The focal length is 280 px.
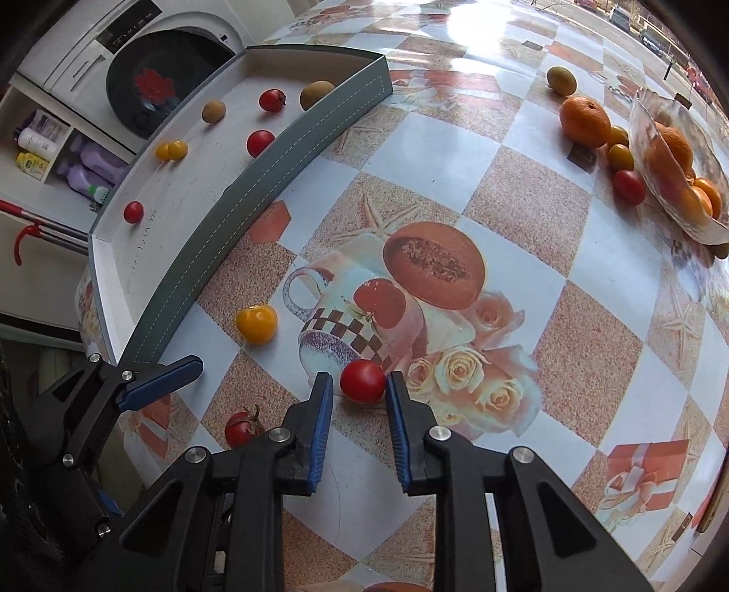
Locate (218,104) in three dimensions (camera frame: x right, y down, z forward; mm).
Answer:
(-135, -201, 191)

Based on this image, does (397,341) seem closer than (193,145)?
Yes

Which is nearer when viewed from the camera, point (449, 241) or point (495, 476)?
point (495, 476)

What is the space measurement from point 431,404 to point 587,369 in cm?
8.3

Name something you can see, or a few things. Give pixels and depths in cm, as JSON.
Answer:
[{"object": "small red tomato", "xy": [363, 380], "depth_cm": 11.5}]

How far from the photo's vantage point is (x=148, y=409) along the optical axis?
0.165 m

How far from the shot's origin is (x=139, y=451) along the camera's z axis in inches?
6.26

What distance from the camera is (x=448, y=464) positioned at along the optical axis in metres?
0.065

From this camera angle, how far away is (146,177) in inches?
8.95

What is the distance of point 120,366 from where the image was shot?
0.141m

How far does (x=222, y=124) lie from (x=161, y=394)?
0.802ft

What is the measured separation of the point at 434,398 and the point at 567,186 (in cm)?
14.4

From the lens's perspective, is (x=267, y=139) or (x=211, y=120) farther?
(x=211, y=120)

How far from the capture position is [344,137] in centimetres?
16.4

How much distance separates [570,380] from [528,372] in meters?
0.025

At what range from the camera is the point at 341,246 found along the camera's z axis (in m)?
0.148

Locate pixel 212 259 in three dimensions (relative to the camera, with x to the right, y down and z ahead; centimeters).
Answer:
(-9.2, -3.3, 15.9)

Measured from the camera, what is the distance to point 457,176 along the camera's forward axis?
0.138 metres
